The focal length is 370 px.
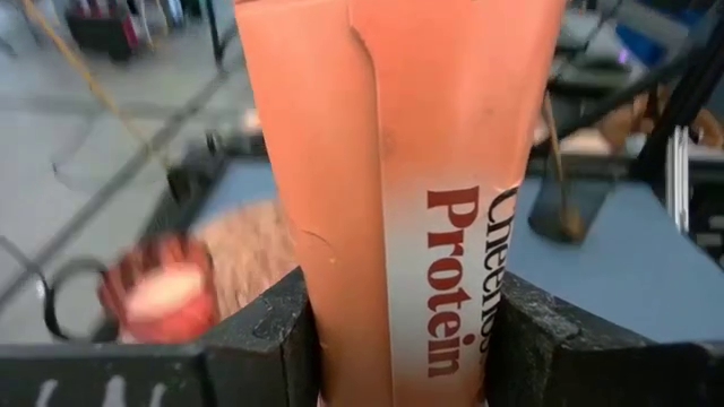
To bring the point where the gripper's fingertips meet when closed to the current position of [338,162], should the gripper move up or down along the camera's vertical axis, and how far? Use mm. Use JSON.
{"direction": "up", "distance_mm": 26}

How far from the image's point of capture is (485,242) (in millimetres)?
65

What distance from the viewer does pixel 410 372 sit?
0.075 meters

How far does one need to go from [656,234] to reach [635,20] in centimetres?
227.3

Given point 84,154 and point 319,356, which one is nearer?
point 319,356

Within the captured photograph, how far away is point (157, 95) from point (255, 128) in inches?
102.27

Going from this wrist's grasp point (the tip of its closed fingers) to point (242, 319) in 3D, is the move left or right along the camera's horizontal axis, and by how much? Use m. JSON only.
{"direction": "left", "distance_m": 0.032}

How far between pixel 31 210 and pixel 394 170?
2.400m

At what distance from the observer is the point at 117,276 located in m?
0.317

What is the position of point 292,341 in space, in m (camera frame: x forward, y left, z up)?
(0.063, 0.013, -0.023)

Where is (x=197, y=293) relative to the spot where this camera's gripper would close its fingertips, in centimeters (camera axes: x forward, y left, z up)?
(19.1, 14.9, -5.2)

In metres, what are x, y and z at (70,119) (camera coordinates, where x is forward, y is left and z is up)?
(2.491, 2.028, 0.605)

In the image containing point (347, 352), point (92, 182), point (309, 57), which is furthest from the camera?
point (92, 182)

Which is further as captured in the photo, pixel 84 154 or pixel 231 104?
pixel 231 104

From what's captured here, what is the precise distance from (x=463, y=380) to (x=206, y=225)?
50.3 centimetres

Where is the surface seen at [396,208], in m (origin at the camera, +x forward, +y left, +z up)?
(0.060, -0.005, 0.000)

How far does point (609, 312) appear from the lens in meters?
0.432

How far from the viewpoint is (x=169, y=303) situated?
0.332 meters

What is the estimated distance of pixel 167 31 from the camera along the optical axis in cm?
360.2

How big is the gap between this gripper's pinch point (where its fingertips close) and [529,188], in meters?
0.575

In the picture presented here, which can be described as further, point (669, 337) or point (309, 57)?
point (669, 337)

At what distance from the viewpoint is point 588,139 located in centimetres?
73.1

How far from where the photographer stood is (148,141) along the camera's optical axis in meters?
2.303

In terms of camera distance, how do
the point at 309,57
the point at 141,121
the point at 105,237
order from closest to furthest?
the point at 309,57 < the point at 105,237 < the point at 141,121

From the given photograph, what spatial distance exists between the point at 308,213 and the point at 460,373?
0.156ft

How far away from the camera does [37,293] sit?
4.669 ft

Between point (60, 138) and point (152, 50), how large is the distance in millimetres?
1645
